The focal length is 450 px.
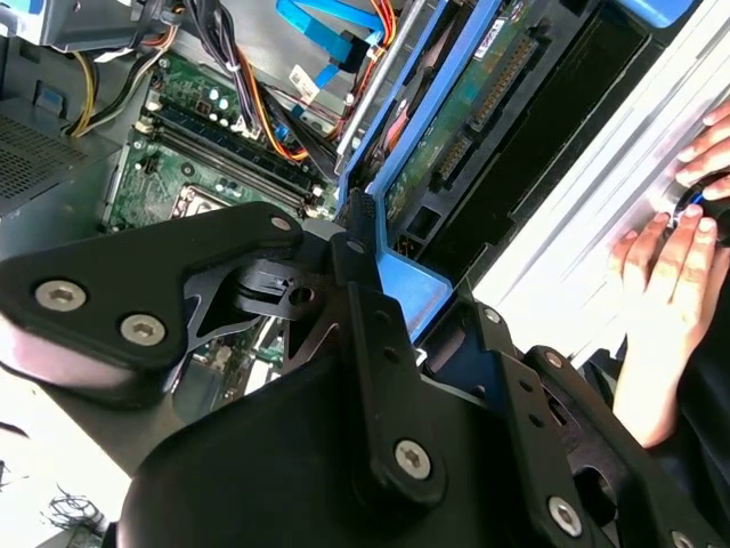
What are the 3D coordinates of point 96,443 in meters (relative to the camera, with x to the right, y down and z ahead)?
(-0.037, 0.024, 0.062)

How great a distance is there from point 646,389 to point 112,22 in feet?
1.922

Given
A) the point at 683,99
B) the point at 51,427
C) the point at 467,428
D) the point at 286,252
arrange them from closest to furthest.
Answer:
the point at 51,427
the point at 467,428
the point at 286,252
the point at 683,99

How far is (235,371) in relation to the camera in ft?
1.494

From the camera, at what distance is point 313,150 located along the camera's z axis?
1.032 ft

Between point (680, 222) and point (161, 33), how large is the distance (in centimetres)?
44.7

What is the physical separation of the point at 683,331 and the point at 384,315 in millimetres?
432

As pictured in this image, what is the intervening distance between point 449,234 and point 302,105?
0.220 meters

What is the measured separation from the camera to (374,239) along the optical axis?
0.432ft

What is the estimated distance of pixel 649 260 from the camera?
413 millimetres

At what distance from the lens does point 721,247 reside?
1.254ft

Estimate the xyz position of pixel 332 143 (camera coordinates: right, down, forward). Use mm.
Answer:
(-22, -91, 323)

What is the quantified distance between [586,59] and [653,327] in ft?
1.309

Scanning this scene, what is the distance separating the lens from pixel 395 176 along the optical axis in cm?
15.5

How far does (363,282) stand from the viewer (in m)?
0.104

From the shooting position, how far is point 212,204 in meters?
0.399

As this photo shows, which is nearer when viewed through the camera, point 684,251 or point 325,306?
point 325,306

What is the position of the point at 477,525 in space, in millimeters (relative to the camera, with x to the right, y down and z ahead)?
(17, 38, 67)

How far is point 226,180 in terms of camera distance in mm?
390

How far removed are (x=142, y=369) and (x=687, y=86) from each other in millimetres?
459

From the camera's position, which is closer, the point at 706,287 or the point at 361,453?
the point at 361,453

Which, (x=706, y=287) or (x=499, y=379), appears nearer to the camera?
(x=499, y=379)

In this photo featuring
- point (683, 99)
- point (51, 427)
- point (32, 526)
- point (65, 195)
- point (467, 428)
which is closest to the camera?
point (51, 427)
